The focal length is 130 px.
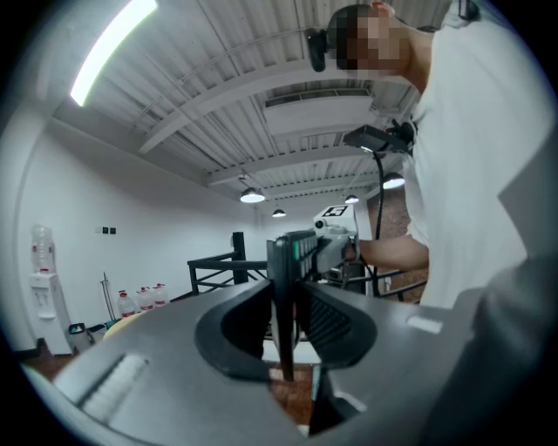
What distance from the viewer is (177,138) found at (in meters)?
1.717

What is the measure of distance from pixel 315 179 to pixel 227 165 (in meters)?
2.893

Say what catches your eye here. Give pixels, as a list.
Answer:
- calculator (284, 271)

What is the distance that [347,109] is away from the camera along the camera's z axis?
128.5 centimetres

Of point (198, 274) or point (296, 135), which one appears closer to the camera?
point (296, 135)

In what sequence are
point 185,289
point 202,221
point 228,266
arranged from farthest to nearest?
point 202,221, point 185,289, point 228,266

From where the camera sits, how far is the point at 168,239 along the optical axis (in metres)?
1.998

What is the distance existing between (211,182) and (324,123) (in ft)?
9.465

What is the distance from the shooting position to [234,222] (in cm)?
425.9

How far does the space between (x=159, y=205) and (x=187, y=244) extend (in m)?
0.961

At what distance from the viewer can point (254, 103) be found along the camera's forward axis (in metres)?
1.416

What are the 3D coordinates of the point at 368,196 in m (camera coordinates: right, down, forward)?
(3.966, -1.081, 5.156)

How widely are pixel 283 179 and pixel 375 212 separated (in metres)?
4.145

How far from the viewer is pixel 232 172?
3.001 m

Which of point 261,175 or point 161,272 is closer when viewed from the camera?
point 161,272

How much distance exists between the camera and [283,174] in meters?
3.800

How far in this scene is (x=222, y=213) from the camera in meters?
3.752

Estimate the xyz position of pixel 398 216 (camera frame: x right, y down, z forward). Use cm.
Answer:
(389.0, -13.6, 340.9)
